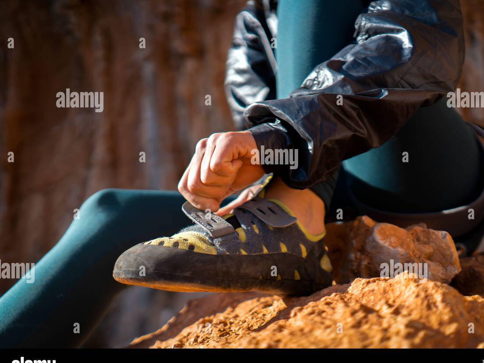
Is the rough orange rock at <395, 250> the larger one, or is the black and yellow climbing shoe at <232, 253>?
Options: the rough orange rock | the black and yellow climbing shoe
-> the black and yellow climbing shoe
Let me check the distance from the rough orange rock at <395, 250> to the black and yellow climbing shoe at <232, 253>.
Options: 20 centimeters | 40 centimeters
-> 20 centimeters
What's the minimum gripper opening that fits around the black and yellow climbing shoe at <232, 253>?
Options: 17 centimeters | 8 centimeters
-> 8 centimeters
